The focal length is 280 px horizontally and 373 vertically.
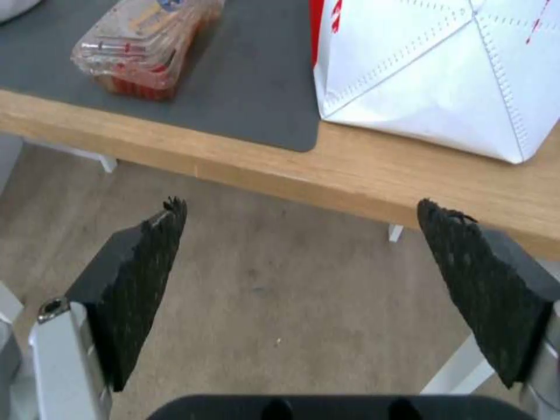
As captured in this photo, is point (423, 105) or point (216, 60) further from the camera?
point (216, 60)

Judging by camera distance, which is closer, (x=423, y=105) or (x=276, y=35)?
(x=423, y=105)

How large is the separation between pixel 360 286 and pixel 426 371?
0.292 m

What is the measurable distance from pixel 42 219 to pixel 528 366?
1473 mm

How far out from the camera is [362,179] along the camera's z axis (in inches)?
10.44

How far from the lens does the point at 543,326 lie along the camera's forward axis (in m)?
0.073

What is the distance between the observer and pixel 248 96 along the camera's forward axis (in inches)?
12.40

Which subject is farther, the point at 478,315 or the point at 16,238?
the point at 16,238

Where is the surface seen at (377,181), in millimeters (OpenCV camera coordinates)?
(91, -20, 265)

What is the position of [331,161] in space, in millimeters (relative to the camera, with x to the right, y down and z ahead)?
(48, -35, 273)

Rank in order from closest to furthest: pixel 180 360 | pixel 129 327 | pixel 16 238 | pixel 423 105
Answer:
pixel 129 327
pixel 423 105
pixel 180 360
pixel 16 238

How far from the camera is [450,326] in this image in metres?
1.011

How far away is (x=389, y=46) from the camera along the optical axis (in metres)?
0.244

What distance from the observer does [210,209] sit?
4.005 feet

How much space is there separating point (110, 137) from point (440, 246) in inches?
11.44

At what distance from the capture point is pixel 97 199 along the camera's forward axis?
1205 mm

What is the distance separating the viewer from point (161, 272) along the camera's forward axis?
9.9 centimetres

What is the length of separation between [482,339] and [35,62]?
448mm

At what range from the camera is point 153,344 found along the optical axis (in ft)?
2.993

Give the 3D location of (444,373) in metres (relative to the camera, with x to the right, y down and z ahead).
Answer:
(0.349, 0.263, 0.599)

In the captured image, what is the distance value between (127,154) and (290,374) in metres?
0.773

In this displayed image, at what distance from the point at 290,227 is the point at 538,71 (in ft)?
3.233

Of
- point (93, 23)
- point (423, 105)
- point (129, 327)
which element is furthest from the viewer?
point (93, 23)
